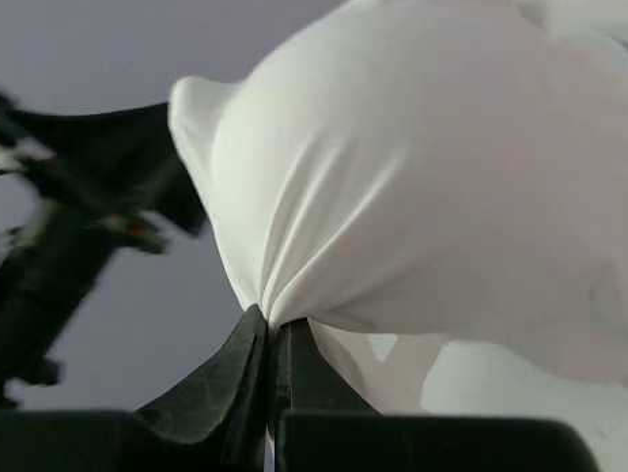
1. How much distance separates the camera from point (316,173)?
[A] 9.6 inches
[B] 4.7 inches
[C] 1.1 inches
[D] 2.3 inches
[B]
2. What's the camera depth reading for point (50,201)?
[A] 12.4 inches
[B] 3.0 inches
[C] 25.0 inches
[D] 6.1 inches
[A]
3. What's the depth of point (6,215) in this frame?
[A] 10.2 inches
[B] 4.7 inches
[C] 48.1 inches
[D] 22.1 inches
[D]
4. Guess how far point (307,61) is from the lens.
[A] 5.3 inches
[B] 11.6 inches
[A]
